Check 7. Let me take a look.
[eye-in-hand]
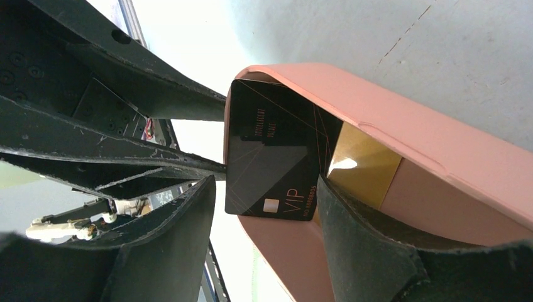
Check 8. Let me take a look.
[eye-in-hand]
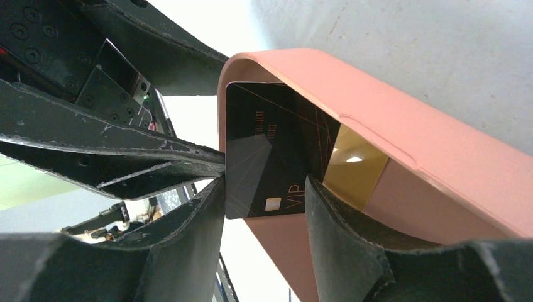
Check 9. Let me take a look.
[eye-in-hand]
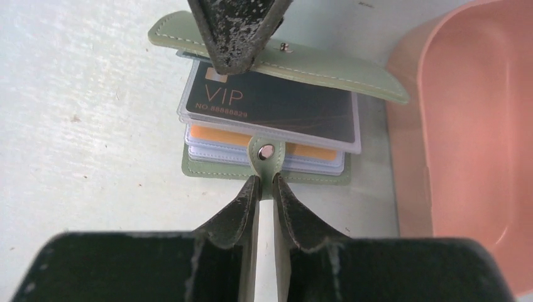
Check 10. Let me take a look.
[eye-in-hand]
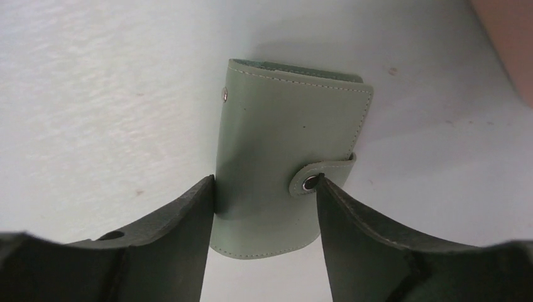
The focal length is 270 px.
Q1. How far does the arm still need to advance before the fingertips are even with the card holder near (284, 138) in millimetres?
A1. 6 millimetres

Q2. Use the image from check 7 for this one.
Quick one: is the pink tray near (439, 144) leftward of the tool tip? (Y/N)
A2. N

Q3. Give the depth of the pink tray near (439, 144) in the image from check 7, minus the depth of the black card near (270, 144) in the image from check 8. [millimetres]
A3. -59 millimetres

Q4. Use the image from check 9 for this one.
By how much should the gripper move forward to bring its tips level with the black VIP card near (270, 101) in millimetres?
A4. 23 millimetres

